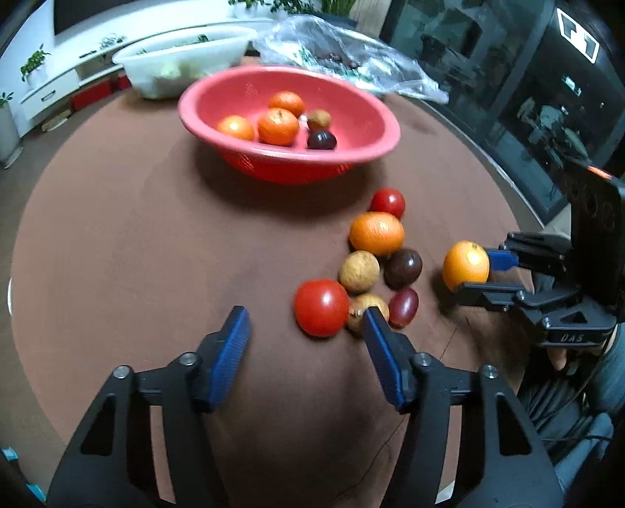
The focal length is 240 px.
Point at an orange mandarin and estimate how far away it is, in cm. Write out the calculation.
Pixel: (376, 233)
Edges: (370, 253), (384, 211)
Size in pixels = √((384 - 370)² + (253 - 211)²) = 44 px
True size ≈ 3.0 cm
Depth = focal length × true size / size in pixels = 240 × 3.0 / 44 = 16.4 cm
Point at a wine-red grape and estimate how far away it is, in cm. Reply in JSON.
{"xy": [403, 307], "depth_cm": 14.2}
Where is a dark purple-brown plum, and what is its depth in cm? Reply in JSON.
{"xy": [403, 269], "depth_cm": 15.1}
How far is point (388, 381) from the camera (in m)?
0.075
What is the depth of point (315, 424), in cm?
11.0
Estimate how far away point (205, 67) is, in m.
0.228
